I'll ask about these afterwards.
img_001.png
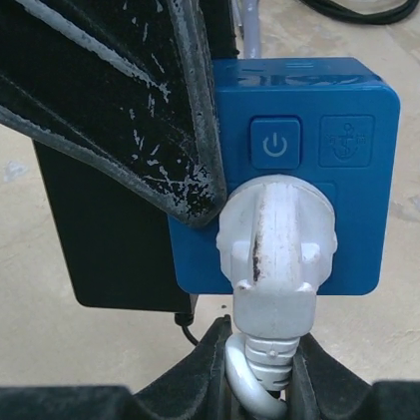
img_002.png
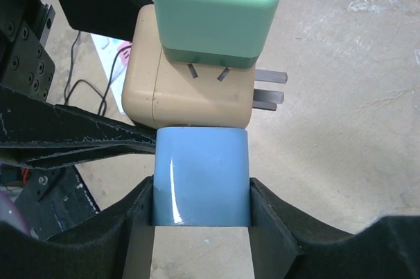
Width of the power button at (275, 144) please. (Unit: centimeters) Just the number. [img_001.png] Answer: 1.2
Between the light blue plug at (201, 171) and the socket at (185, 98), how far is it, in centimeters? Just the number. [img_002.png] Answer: 3.1
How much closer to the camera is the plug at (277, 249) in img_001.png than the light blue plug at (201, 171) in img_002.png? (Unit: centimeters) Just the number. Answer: 2.8
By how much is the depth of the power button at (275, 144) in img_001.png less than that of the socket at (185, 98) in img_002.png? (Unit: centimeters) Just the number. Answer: 2.4
